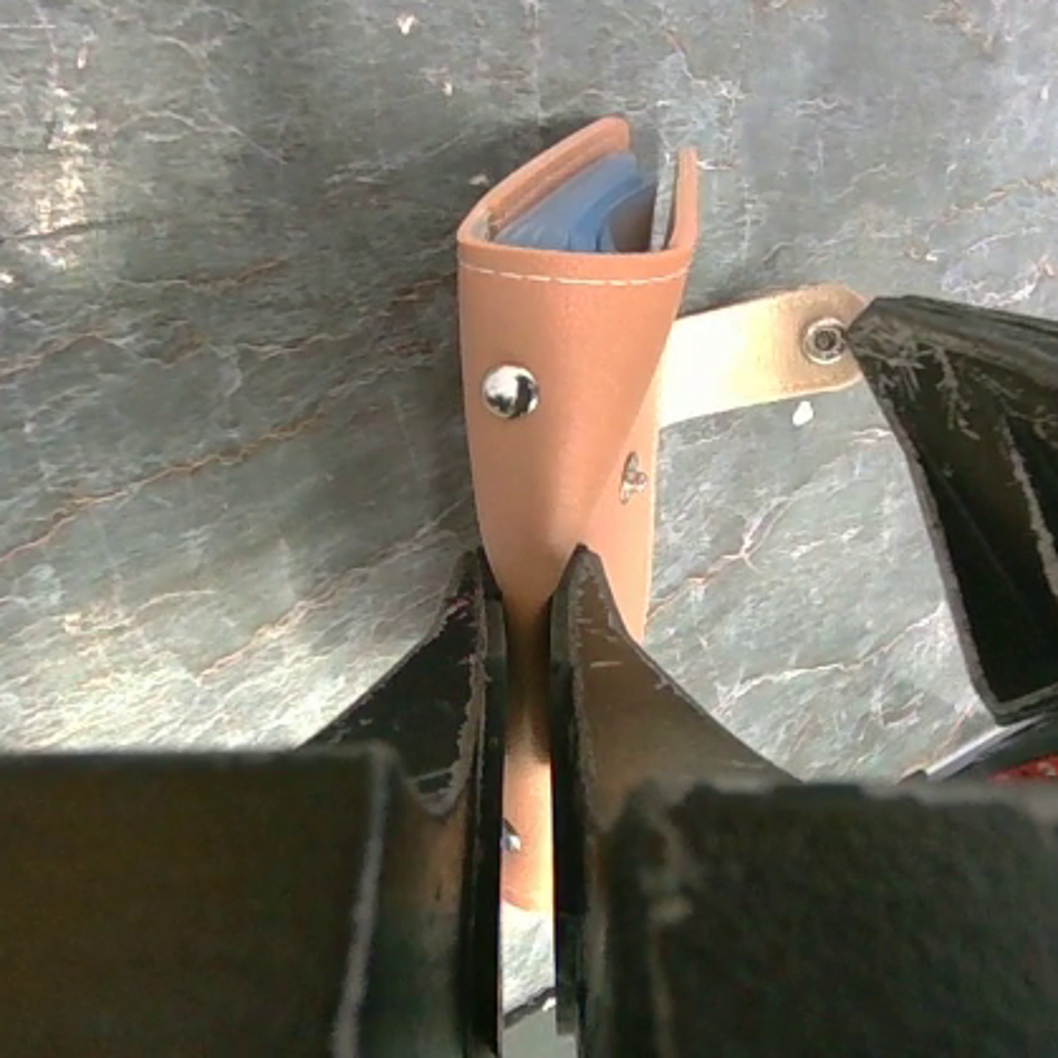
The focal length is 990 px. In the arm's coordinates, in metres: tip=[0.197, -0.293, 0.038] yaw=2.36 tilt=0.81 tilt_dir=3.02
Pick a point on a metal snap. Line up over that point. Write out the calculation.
Metal snap: at (511, 390)
Spot straight below the gripper: (421, 516)
Offset right in the picture ≈ -0.017 m, ignoring height (the point only appears right of the landing spot because of the viewpoint)
Offset up in the picture ≈ 0.040 m
Picture right, in the arm's axes = (cos(yaw), sin(yaw)) = (cos(2.36), sin(2.36)) = (-0.710, 0.704)
Picture up, in the arm's axes = (-sin(yaw), cos(yaw)) = (-0.704, -0.710)
Move = offset right × picture right + offset up × picture up = -0.017 × (-0.710, 0.704) + 0.040 × (-0.704, -0.710) = (-0.016, -0.040) m
Goal = tip + move = (0.197, -0.293) + (-0.016, -0.040) = (0.181, -0.333) m
Length of the move = √((-0.016)² + (-0.040)²) = 0.043 m
Lined up already (within 0.02 m)? 0.043 ≥ 0.02, so no
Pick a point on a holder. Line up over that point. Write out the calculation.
Holder: at (579, 352)
Spot straight below the gripper: (421, 516)
Offset right in the picture ≈ -0.011 m, ignoring height (the point only appears right of the landing spot because of the viewpoint)
Offset up in the picture ≈ 0.044 m
Picture right, in the arm's axes = (cos(yaw), sin(yaw)) = (cos(2.36), sin(2.36)) = (-0.710, 0.704)
Picture up, in the arm's axes = (-sin(yaw), cos(yaw)) = (-0.704, -0.710)
Move = offset right × picture right + offset up × picture up = -0.011 × (-0.710, 0.704) + 0.044 × (-0.704, -0.710) = (-0.023, -0.039) m
Goal = tip + move = (0.197, -0.293) + (-0.023, -0.039) = (0.174, -0.332) m
Length of the move = √((-0.023)² + (-0.039)²) = 0.045 m
Lined up already (within 0.02 m)? 0.045 ≥ 0.02, so no
